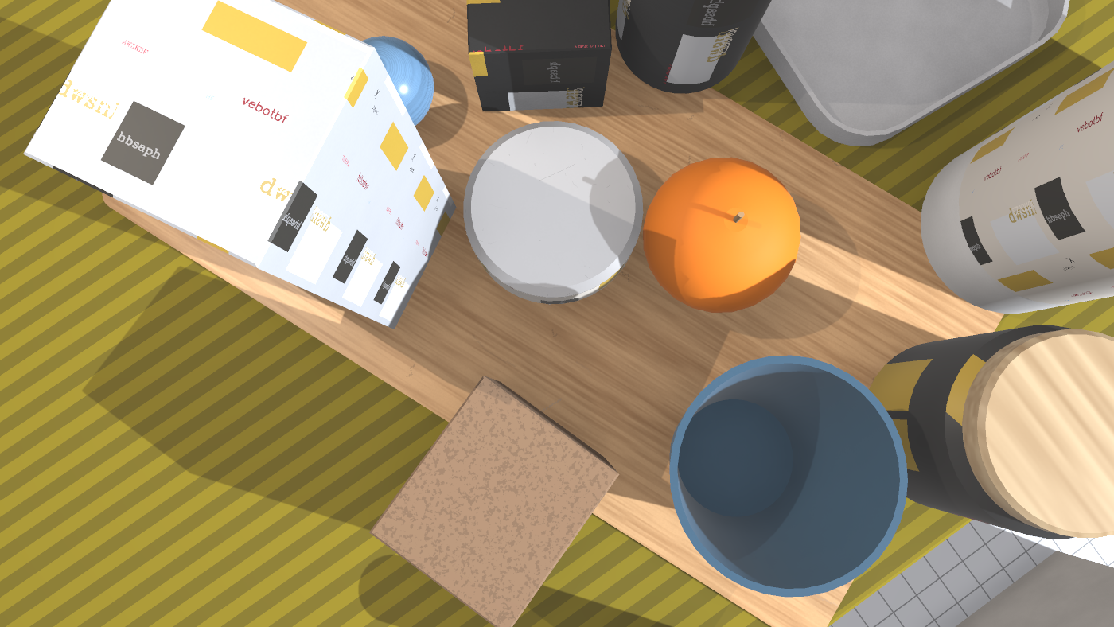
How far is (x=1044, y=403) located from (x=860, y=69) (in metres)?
0.206

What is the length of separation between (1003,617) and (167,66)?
42.44 inches

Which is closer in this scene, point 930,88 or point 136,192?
point 136,192

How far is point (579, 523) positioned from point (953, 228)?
227 mm

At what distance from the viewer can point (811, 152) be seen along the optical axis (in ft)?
1.379

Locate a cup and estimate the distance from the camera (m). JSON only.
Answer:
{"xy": [788, 476], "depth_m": 0.399}

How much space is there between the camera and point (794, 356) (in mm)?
312

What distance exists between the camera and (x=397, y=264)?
35.8 cm

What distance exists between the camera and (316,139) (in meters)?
0.225

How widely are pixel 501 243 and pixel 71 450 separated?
0.240 m

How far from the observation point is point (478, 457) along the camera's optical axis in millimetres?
307

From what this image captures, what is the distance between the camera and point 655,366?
408 mm

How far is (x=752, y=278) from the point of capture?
0.355 meters

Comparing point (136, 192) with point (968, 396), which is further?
point (968, 396)

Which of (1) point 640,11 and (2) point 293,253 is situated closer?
(2) point 293,253

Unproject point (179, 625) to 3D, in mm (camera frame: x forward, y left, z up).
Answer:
(397, 184, -152)

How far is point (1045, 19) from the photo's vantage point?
1.404ft

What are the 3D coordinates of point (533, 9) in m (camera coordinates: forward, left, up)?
(0.354, 0.010, 0.132)
